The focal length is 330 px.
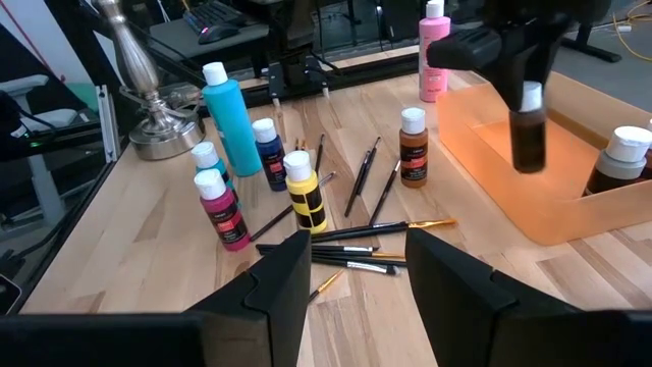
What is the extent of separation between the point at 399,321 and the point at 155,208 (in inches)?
14.75

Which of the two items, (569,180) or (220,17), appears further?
(220,17)

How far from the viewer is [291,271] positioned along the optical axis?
0.075m

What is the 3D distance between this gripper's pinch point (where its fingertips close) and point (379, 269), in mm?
236

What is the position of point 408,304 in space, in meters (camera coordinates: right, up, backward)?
(0.069, -0.111, -0.302)

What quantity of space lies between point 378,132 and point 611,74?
8.680 feet

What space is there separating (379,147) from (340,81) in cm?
27.0

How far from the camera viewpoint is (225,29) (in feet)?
3.175

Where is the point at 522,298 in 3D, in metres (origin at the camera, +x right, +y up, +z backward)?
(0.035, -0.021, -0.061)

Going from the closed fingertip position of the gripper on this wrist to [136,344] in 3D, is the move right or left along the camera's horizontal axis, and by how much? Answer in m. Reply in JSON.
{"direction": "left", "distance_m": 0.032}

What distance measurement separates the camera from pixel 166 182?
524 millimetres

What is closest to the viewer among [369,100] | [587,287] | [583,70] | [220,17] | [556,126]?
[587,287]

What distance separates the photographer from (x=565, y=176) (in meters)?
0.399

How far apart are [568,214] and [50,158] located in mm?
1463

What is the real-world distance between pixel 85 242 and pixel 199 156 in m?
0.216

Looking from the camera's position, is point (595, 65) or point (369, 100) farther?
point (595, 65)

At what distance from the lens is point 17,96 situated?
4.535 ft

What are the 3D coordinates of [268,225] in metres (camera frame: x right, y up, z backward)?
(-0.080, -0.052, -0.408)

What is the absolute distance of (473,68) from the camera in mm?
263

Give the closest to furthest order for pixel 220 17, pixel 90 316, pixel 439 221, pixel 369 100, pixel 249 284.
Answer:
1. pixel 90 316
2. pixel 249 284
3. pixel 439 221
4. pixel 369 100
5. pixel 220 17

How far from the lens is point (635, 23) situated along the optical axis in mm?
2893

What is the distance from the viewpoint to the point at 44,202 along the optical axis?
3.606ft

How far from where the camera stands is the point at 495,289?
0.065m

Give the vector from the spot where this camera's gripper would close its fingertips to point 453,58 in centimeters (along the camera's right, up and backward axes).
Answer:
(8.9, 12.1, -16.1)

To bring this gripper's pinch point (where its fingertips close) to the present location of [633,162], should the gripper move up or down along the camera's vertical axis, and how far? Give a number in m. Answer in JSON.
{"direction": "up", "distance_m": 0.037}

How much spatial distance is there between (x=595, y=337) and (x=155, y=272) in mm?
421
